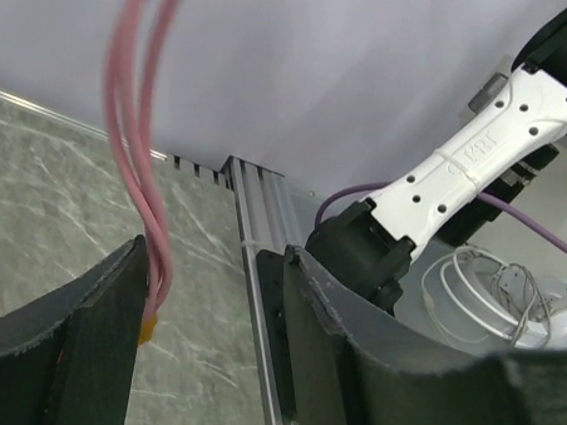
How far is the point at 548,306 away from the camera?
750 mm

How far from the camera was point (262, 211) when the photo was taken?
0.645 meters

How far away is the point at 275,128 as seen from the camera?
0.693 meters

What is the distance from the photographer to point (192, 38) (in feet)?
1.927

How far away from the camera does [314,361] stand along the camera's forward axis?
0.087 meters

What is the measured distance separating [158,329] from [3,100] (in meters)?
0.324

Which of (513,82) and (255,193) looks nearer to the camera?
(513,82)

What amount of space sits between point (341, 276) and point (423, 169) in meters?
0.115

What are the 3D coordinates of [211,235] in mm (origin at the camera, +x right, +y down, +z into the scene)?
(-82, 25, 551)

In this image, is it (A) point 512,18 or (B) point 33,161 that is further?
(A) point 512,18

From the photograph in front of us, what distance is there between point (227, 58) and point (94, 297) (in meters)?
0.559

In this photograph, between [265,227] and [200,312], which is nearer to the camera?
[200,312]

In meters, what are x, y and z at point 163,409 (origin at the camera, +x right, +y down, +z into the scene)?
(-0.090, 0.147, 0.364)

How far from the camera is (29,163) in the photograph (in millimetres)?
470

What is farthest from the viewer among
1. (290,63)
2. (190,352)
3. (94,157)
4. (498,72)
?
(498,72)

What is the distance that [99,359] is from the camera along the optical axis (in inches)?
3.79

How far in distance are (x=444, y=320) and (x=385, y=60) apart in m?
0.358

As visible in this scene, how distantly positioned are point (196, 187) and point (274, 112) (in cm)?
15.9

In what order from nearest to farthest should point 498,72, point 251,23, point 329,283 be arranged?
point 329,283 < point 251,23 < point 498,72

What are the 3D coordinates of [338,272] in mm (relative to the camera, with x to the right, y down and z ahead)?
(45, 50, 421)

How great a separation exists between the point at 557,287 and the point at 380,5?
0.517 metres

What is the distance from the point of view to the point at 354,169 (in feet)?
2.509

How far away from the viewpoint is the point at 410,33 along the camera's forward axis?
0.637 metres
